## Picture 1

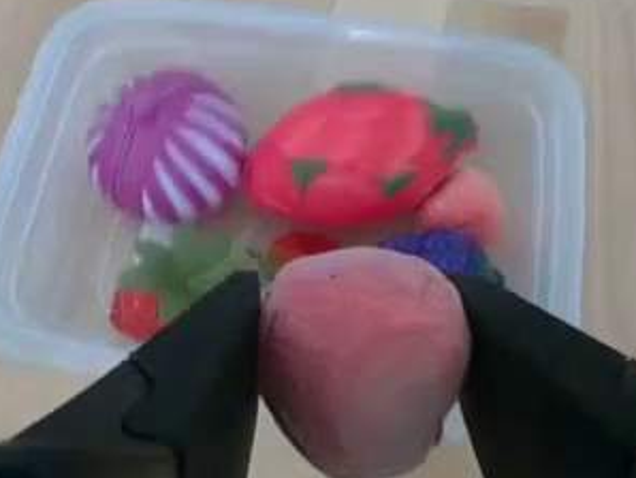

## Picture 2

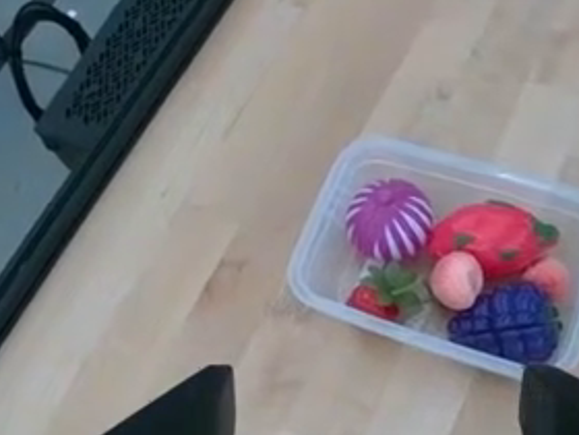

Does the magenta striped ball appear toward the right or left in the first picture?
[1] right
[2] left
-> 2
